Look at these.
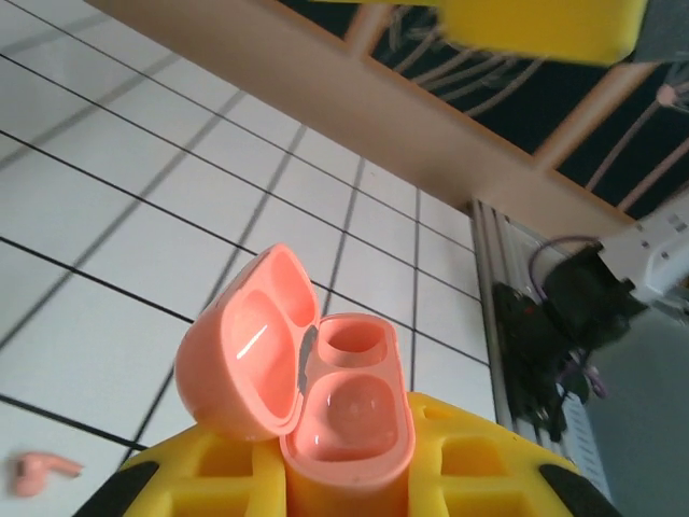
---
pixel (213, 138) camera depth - 50.6 cm
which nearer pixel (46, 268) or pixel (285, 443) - pixel (285, 443)
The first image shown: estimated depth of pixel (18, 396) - 25.1 cm
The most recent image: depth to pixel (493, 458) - 6.7 cm
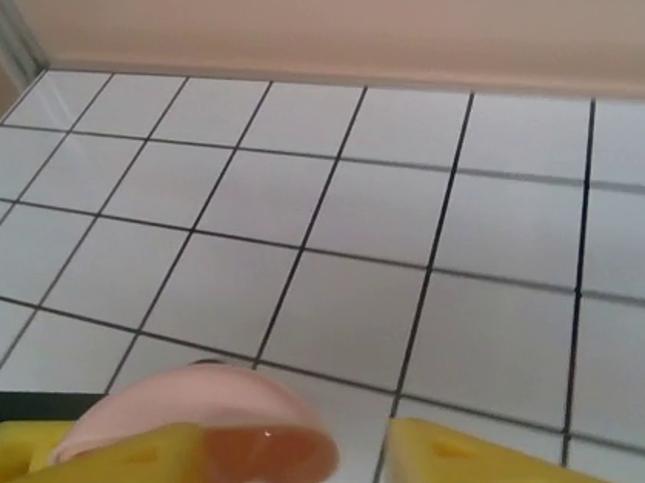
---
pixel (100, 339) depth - 45.7 cm
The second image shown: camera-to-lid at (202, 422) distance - 9.6 cm
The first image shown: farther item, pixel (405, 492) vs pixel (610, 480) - pixel (610, 480)
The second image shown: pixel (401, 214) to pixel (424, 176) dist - 4.5 cm
